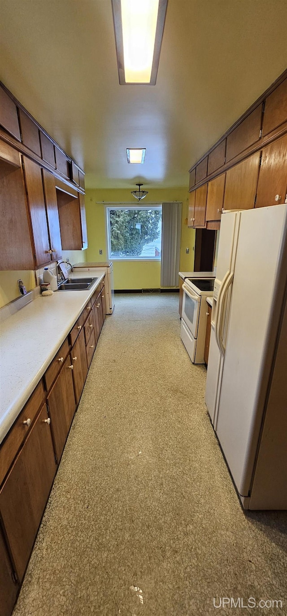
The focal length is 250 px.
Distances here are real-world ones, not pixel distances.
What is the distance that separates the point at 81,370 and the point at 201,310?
140 cm

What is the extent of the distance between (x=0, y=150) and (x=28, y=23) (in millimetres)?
611

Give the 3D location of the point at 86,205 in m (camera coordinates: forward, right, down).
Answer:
(5.46, -1.27, -2.28)

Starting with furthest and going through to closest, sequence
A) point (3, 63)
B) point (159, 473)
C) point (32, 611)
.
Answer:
point (159, 473) > point (3, 63) > point (32, 611)

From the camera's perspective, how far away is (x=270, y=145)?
1.58 metres

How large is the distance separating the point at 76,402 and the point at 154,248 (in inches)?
176

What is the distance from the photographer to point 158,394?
2438mm

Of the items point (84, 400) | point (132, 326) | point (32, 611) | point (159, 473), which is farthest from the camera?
point (132, 326)

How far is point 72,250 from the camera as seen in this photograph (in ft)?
13.3

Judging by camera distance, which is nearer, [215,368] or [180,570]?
[180,570]

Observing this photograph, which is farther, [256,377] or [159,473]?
[159,473]

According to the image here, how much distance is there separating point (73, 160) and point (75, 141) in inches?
28.9

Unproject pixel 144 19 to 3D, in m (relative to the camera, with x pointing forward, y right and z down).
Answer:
(0.98, 0.00, -1.15)

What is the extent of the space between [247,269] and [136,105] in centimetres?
138

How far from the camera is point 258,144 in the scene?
1713mm

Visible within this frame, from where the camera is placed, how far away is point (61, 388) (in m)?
1.70

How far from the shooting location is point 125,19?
971 millimetres

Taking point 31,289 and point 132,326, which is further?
point 132,326

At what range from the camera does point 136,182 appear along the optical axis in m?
4.59

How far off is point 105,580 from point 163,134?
10.1 ft

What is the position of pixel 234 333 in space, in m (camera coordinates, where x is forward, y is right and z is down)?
(1.53, 0.57, 0.16)

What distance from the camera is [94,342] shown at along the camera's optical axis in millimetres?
3139

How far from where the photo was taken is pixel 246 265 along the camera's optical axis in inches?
53.9
